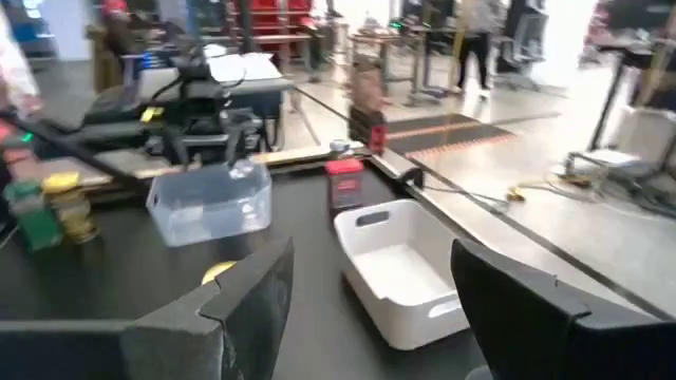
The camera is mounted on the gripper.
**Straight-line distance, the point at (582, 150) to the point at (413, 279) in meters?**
3.41 m

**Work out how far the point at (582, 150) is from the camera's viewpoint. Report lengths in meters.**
3.13 m

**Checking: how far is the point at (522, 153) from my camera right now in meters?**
3.33 m

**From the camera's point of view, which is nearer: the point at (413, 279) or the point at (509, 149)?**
the point at (413, 279)

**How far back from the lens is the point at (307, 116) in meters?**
3.75 m

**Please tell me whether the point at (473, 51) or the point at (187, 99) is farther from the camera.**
the point at (473, 51)

